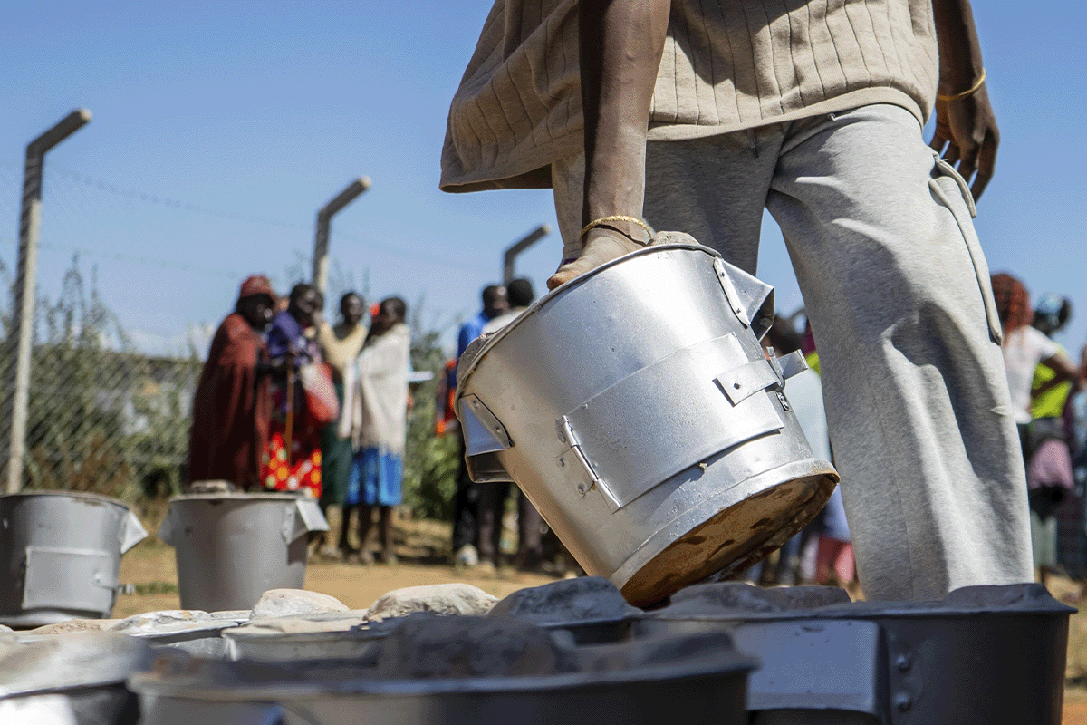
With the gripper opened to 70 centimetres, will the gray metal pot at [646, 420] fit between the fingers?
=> Yep.
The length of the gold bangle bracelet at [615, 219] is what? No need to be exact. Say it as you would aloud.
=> Six centimetres.
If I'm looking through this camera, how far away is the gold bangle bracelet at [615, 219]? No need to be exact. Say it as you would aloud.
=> One hundred fifty-seven centimetres.
